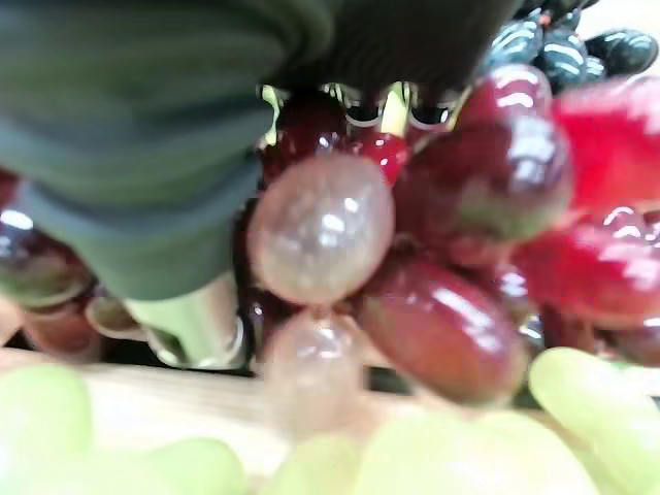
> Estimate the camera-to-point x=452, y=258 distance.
roughly 72 mm
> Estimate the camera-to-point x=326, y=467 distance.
roughly 75 mm
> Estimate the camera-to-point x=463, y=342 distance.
roughly 66 mm
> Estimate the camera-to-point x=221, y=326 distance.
roughly 79 mm
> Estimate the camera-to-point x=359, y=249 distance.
roughly 65 mm
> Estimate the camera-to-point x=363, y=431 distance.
roughly 102 mm
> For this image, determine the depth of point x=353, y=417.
roughly 97 mm
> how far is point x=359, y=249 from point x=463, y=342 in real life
roughly 28 mm
